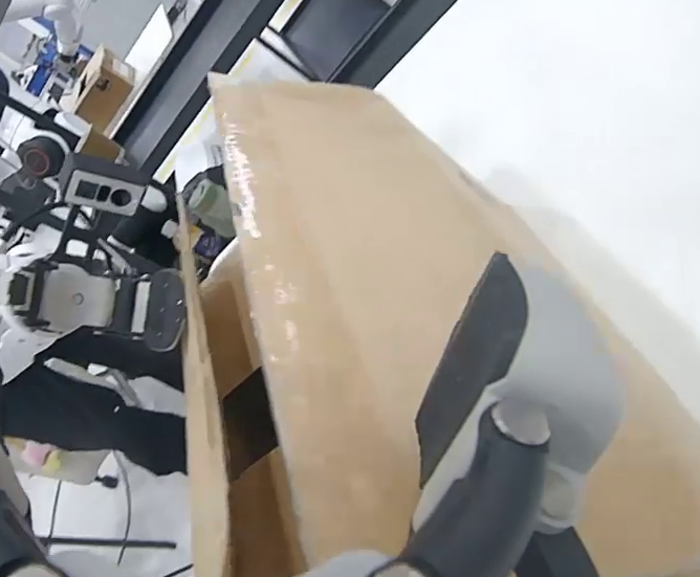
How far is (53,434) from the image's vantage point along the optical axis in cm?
93.2

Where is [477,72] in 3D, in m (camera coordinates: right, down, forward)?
(0.128, -0.211, 0.520)

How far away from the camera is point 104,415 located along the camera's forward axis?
0.983 m

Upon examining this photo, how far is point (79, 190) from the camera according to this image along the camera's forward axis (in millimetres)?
364

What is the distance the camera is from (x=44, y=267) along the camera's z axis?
0.331m

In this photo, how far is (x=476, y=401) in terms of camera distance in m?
0.084

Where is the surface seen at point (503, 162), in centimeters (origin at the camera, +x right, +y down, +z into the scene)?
(13.0, -10.4, 46.0)

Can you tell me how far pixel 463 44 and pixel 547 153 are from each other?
19.1 cm

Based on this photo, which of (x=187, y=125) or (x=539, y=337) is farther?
(x=187, y=125)

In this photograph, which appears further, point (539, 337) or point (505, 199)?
point (505, 199)

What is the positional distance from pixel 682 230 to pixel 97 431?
100.7 cm

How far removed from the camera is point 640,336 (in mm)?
345

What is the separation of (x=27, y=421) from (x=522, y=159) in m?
0.942

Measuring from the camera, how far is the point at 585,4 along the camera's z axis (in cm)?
45.9

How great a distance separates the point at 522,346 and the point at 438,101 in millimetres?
511

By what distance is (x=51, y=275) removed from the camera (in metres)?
0.336

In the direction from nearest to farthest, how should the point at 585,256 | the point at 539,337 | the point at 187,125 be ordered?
the point at 539,337, the point at 585,256, the point at 187,125

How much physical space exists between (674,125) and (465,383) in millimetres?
370

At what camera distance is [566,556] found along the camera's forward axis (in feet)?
0.288

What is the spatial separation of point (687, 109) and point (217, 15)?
2.392ft

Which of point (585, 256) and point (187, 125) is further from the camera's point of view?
point (187, 125)

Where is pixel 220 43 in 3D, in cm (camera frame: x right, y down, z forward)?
(-19.2, -36.4, 71.9)

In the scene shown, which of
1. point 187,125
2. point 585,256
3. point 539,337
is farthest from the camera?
point 187,125
